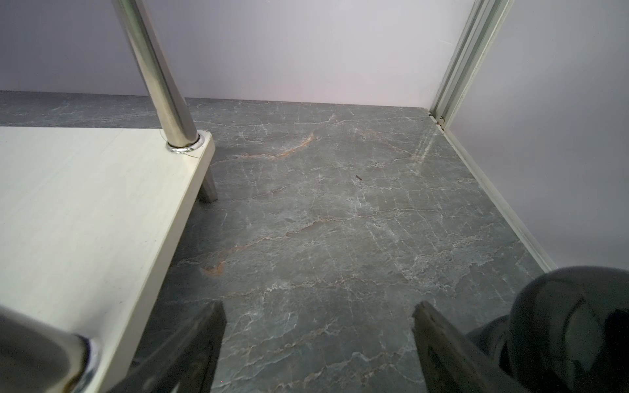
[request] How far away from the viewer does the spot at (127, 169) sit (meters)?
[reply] 0.176
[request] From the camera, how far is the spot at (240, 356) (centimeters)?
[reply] 15.4
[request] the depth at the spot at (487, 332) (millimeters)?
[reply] 133
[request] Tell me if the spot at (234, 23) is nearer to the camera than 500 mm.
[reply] yes
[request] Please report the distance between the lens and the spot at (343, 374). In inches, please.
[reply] 5.9
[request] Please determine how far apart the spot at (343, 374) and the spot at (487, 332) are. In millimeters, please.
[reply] 95
